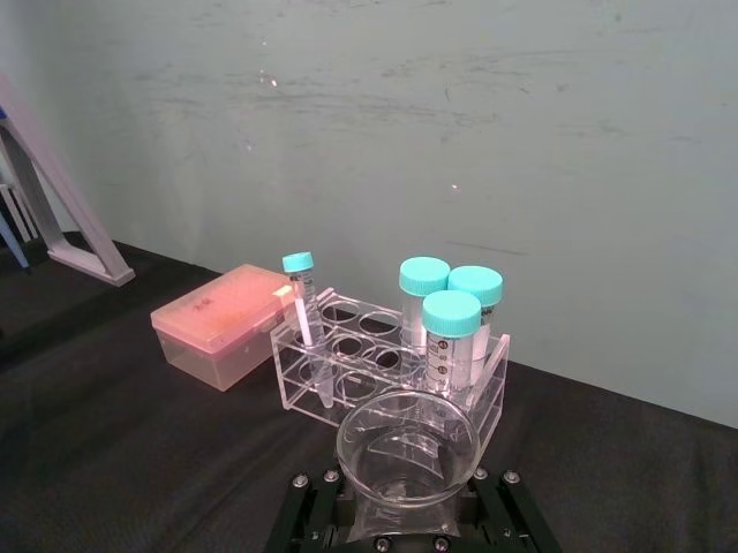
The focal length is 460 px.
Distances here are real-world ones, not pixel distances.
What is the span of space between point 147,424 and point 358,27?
557 mm

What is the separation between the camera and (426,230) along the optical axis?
0.709 metres

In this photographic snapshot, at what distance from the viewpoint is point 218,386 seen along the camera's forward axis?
381 mm

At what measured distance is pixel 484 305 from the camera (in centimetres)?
27.4

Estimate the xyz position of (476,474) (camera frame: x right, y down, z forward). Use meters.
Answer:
(0.033, 0.060, 0.138)

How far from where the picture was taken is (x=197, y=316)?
1.272ft

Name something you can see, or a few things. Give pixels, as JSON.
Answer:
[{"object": "beaker", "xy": [406, 447]}]

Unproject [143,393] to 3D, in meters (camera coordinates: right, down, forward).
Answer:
(-0.191, 0.099, 0.384)

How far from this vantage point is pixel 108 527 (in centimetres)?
28.4

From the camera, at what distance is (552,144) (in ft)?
1.834

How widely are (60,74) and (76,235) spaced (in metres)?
0.590

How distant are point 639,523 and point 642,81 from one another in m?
0.440

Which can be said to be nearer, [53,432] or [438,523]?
[438,523]

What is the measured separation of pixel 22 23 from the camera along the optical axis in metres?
1.024

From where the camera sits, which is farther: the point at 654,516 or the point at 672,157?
the point at 672,157

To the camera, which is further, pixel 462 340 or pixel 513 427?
pixel 513 427

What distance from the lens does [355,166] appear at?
72.5 cm

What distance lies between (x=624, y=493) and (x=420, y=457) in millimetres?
216
